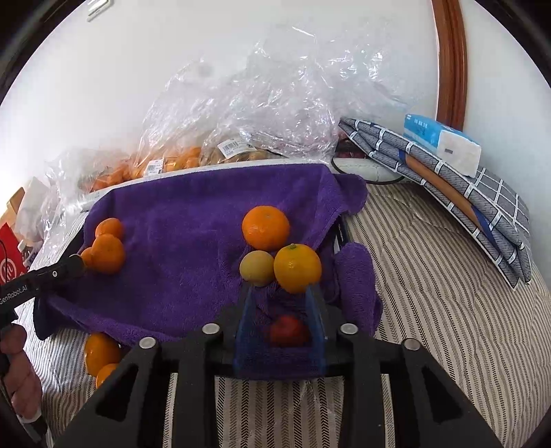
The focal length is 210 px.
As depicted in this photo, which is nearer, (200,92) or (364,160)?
(364,160)

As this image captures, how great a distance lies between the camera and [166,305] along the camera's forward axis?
14.6 centimetres

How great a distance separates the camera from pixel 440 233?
0.607 ft

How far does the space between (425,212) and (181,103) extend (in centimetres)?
43.2

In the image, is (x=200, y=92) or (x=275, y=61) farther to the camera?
(x=200, y=92)

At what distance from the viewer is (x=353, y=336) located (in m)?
0.07

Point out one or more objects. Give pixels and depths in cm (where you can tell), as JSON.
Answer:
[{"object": "red box", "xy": [10, 265]}, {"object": "pale round fruit", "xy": [256, 269], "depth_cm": 14.5}, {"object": "red strawberry-like fruit", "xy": [287, 331], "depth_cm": 11.2}, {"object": "tissue pack", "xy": [440, 141], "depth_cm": 20.5}, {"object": "yellow-orange citrus", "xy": [297, 267], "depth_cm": 13.1}]

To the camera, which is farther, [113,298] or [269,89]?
[269,89]

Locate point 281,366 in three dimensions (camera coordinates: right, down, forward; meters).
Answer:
(0.001, 0.066, 0.091)

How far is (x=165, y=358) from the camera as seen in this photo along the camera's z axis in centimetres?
6.1

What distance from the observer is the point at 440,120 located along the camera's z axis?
349 millimetres

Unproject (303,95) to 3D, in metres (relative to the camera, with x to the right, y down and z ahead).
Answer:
(0.033, -0.184, 0.238)

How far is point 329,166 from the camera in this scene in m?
0.23

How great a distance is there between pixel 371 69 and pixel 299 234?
18.0 cm

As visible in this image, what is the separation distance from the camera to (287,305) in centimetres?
13.8

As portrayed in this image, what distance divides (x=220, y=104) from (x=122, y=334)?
1.185 ft

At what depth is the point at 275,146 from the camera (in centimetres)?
26.7

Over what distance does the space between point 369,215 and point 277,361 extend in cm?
18.0
